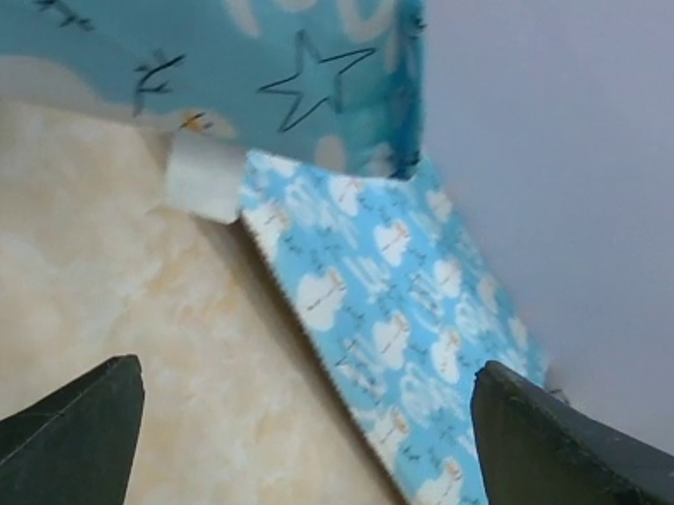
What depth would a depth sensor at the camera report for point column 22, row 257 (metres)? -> around 0.276 m
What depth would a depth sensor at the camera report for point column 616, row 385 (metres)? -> around 0.664 m
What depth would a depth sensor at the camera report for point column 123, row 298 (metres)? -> around 0.308 m
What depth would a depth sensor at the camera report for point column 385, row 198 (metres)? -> around 0.549 m
